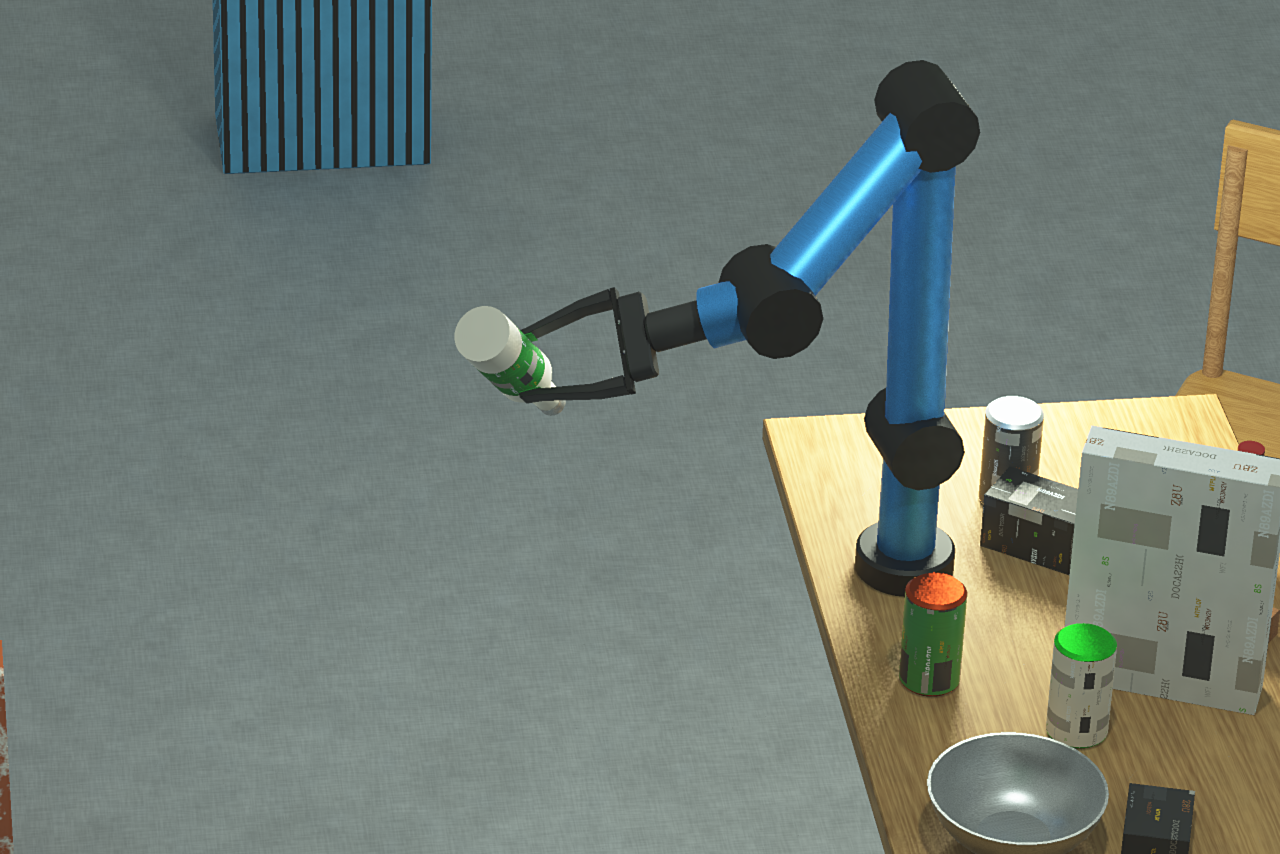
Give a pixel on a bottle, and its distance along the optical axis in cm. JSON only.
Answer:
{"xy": [504, 355], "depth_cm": 487.7}

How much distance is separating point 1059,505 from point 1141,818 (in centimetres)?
50.9

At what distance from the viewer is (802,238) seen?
193.14 inches

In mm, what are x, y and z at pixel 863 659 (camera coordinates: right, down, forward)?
(242, 252, 5153)

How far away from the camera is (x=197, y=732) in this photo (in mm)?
6563

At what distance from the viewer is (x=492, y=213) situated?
7737 millimetres

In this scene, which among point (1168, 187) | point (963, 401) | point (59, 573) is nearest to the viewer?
point (59, 573)

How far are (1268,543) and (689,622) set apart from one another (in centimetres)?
194.3

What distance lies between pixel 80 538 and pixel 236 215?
93.3cm

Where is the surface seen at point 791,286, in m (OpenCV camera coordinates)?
(0.155, -0.144, 4.868)

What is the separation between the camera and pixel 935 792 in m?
4.888

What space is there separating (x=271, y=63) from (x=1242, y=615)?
3058 millimetres

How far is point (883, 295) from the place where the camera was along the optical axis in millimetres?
7563

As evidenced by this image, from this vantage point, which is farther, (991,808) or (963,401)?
(963,401)

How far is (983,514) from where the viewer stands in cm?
531.3

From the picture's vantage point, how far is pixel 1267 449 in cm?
639.9

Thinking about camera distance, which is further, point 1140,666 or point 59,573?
point 59,573

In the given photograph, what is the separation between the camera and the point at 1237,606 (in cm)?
502.0
